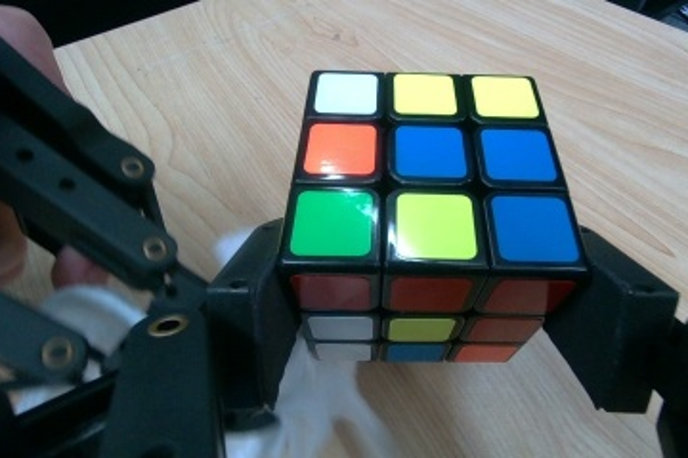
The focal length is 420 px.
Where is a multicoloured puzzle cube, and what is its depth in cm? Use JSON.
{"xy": [432, 260], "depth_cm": 6.5}
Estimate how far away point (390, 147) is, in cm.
7.8
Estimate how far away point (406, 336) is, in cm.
8.8
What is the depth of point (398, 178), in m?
0.074
